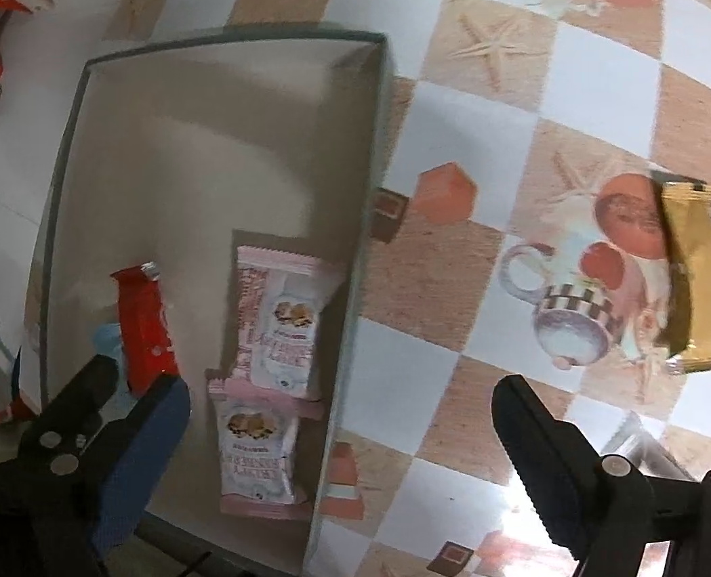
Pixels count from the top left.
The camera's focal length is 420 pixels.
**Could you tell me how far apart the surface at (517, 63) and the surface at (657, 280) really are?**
5.4 in.

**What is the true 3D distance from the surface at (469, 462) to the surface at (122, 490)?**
7.3 in.

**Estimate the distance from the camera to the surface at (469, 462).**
8.2 in.

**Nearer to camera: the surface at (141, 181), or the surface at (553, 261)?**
The surface at (553, 261).

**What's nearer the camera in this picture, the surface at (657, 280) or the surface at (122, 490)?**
The surface at (122, 490).

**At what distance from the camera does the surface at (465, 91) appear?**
7.7 in.

